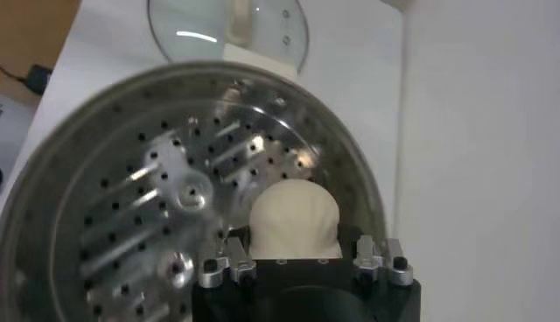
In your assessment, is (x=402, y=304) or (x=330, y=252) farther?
(x=330, y=252)

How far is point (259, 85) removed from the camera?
0.28 meters

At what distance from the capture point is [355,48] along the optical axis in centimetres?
59.6

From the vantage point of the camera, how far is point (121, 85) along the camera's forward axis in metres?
0.22

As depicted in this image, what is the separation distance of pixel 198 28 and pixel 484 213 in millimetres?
541

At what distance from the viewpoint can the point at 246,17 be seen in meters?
0.47

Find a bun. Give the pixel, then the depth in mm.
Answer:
(295, 220), 217 mm

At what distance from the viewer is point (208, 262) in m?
0.16

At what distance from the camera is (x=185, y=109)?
11.86 inches

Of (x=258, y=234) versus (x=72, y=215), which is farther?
(x=72, y=215)

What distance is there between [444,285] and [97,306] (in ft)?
1.53

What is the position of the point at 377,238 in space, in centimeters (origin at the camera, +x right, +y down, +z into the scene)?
(9.3, 7.0, 27.9)

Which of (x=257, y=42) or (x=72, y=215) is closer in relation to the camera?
(x=72, y=215)

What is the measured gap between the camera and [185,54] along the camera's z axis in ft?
1.55

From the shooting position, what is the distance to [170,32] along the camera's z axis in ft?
1.55

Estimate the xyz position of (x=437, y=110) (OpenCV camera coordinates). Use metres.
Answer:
(0.290, -0.104, 0.534)

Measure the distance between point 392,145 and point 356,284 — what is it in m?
0.48

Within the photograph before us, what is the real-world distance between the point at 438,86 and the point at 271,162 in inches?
15.95
